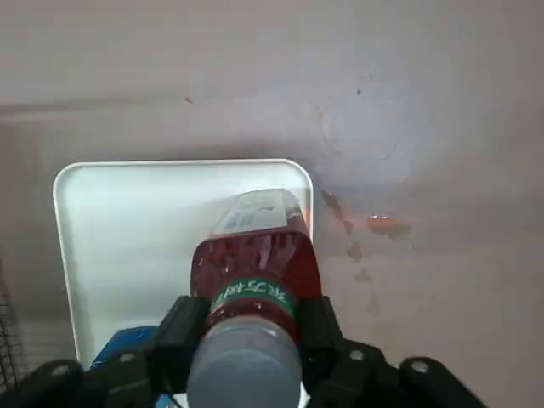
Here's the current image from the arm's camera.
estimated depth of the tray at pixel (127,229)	352 millimeters
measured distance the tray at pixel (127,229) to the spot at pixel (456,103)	365 millimeters
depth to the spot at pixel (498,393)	393 millimeters
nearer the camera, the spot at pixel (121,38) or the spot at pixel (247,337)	the spot at pixel (247,337)
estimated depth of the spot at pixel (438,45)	319 millimeters
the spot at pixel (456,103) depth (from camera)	330 millimeters
